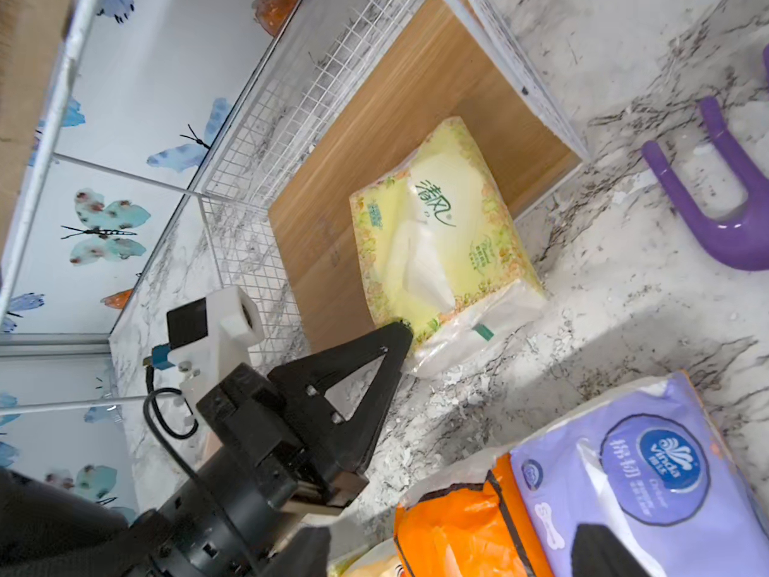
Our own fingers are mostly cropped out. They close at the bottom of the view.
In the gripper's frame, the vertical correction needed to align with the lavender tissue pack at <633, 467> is 59 mm down.
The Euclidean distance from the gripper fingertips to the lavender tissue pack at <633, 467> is 136 mm.
